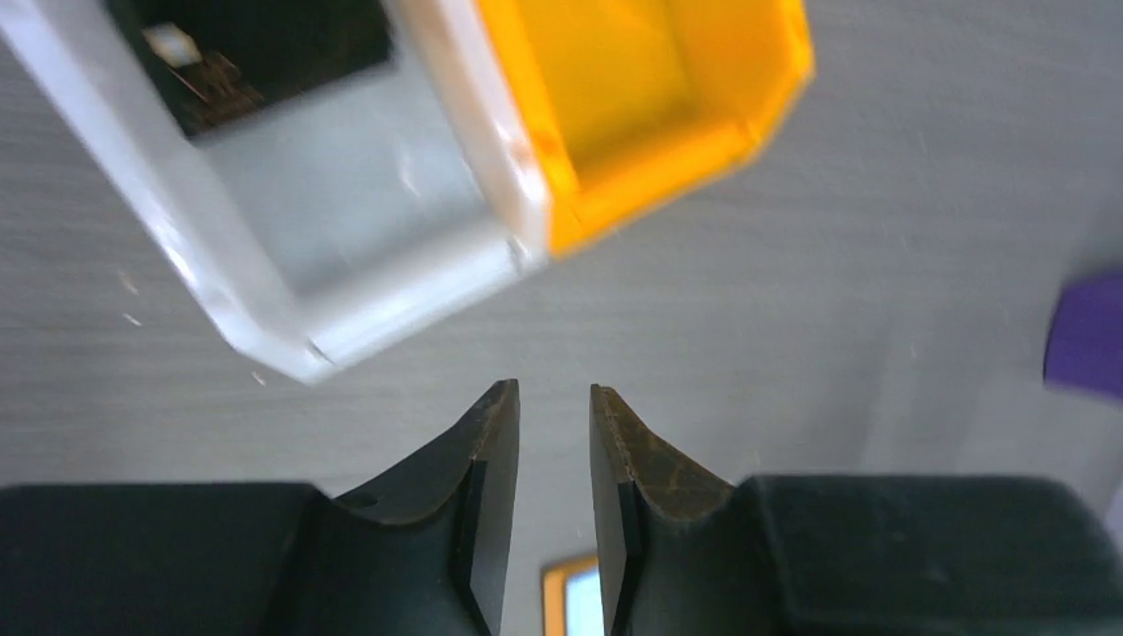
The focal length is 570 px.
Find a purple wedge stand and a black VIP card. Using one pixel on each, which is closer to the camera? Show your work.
Purple wedge stand: pixel (1086, 337), depth ≈ 45.5 cm
Black VIP card: pixel (236, 53), depth ≈ 21.1 cm
Comparison: 21.1 < 45.5
Closer to the camera: black VIP card
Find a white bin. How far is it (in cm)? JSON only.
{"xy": [344, 215], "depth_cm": 25.8}
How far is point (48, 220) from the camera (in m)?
0.223
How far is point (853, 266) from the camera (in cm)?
37.7
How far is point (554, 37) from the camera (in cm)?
26.2
